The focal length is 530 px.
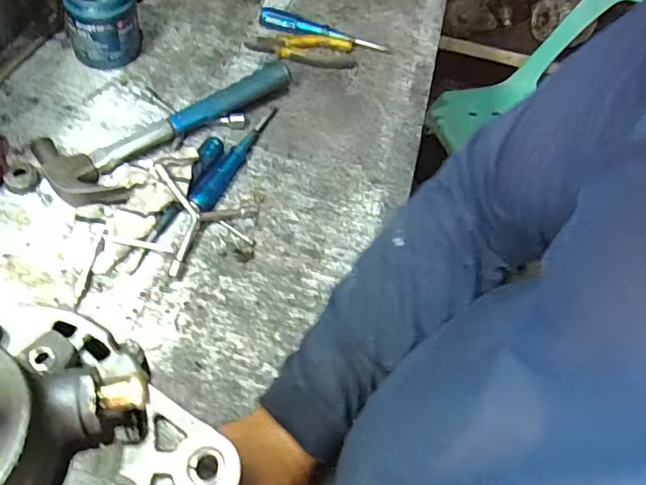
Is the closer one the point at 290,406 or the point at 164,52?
the point at 290,406

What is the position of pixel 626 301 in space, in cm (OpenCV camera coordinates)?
(11.4, 2.2, 23.1)

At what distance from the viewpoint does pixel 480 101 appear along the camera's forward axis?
1.486 metres

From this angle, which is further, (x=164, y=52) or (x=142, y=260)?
(x=164, y=52)

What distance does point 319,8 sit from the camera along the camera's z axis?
82.6 centimetres

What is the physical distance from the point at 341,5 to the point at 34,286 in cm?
62.3

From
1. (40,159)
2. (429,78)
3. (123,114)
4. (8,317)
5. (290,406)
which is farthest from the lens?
(429,78)

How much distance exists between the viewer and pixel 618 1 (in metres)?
1.392

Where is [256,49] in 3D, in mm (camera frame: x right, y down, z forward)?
(-98, -277, 749)

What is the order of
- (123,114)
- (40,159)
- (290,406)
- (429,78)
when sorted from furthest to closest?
(429,78) > (123,114) > (40,159) > (290,406)

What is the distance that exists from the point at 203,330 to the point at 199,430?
0.304 m

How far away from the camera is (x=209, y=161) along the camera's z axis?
1.979 ft

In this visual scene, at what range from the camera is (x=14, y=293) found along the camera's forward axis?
0.497 m

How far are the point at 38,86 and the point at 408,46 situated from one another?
0.537 meters

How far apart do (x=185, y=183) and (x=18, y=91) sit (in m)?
0.281

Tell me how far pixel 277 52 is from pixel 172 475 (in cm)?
64.7

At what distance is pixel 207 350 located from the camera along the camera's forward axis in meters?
0.512

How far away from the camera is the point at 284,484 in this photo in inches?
15.41

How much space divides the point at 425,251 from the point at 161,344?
0.866 ft

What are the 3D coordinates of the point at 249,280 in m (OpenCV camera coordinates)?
(-0.080, 0.040, 0.562)

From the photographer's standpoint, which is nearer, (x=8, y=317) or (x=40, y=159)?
(x=8, y=317)

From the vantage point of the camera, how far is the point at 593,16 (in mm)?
1431

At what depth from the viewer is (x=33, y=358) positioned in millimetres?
207
